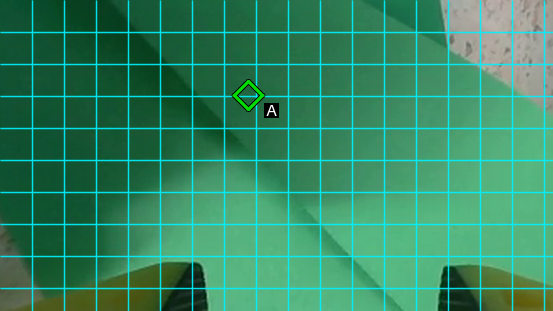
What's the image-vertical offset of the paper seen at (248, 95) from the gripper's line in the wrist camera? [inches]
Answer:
Up: 0.8 in
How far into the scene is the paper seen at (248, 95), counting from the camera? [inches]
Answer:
4.0 in
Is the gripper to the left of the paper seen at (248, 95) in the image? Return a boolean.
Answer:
False
